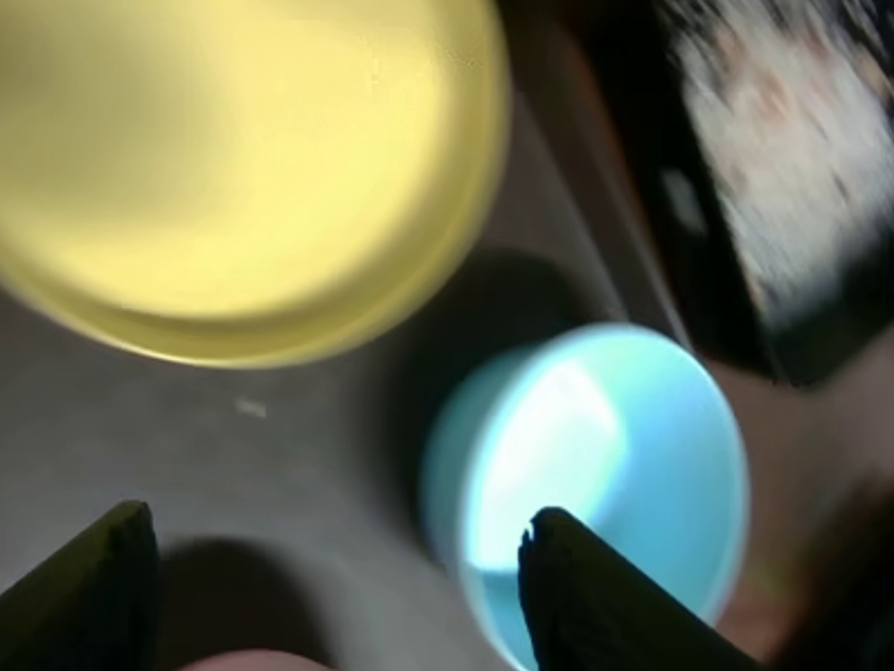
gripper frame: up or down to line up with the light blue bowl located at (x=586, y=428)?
Down.
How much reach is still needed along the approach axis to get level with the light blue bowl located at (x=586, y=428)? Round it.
16 centimeters forward.
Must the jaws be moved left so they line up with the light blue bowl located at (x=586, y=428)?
Nope
